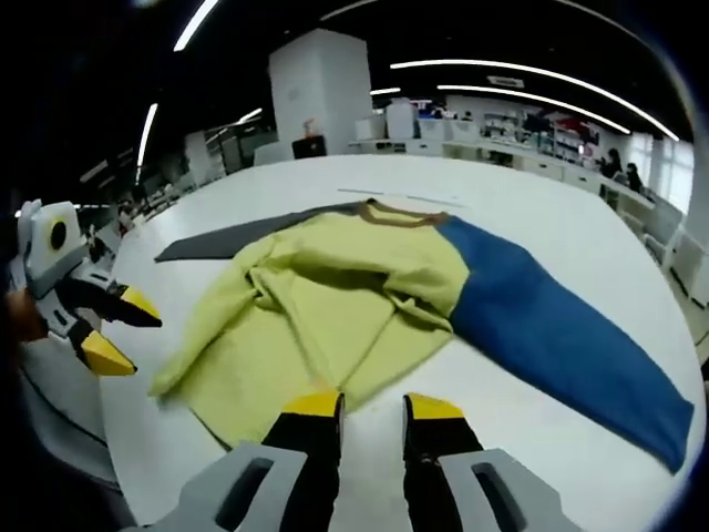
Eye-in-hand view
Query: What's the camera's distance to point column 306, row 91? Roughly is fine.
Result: roughly 2.07 m
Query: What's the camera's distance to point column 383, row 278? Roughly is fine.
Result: roughly 0.19 m
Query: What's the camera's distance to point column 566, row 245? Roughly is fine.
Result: roughly 0.24 m
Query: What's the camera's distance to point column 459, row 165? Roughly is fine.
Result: roughly 0.70 m
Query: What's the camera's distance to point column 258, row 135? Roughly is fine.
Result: roughly 4.03 m
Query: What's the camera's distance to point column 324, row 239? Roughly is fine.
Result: roughly 0.25 m
